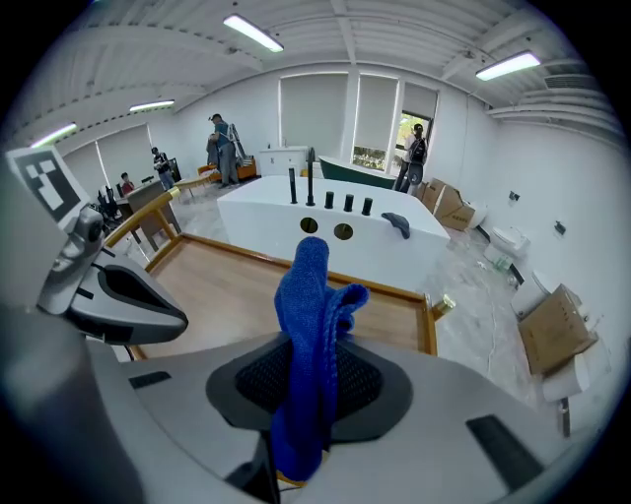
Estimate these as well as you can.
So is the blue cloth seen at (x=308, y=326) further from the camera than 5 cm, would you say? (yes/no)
yes
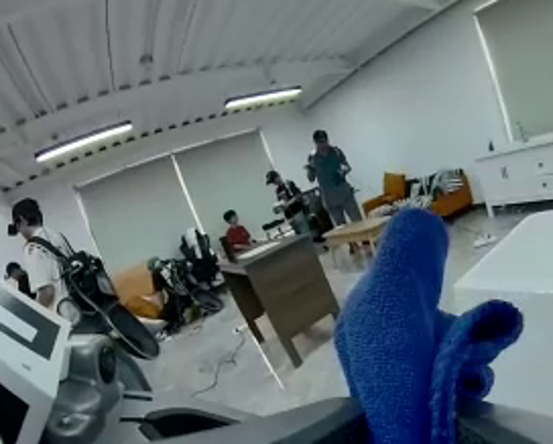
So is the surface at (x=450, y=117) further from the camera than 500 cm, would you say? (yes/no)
no
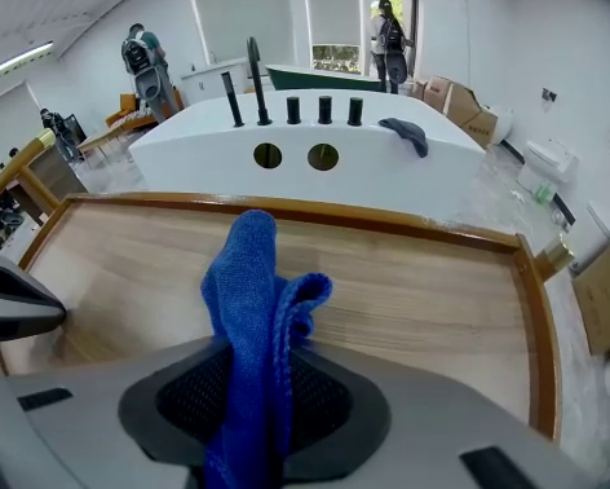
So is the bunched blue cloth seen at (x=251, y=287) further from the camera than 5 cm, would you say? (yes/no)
yes
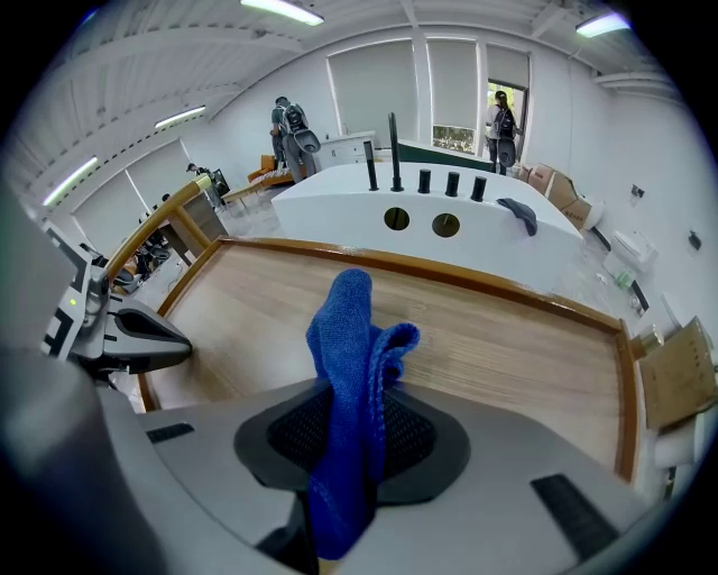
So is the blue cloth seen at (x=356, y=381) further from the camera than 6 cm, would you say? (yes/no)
yes
